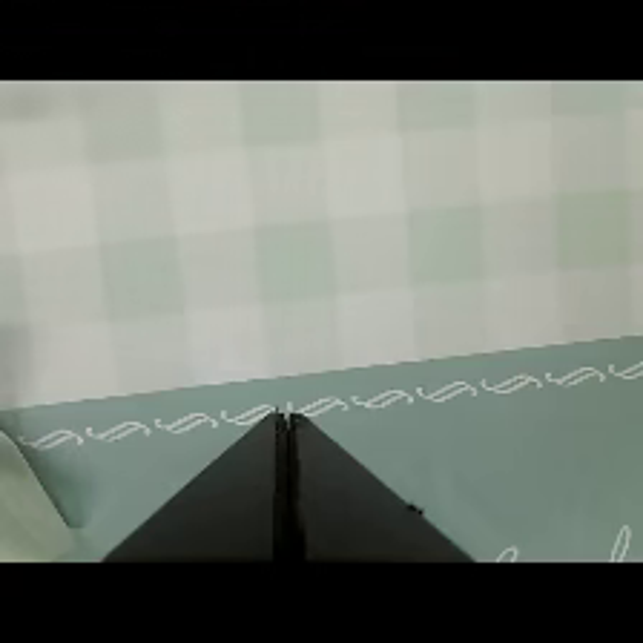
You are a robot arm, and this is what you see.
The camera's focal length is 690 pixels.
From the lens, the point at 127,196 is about 0.35 m away.
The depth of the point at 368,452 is 0.38 m.
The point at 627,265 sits 0.37 m from the camera.
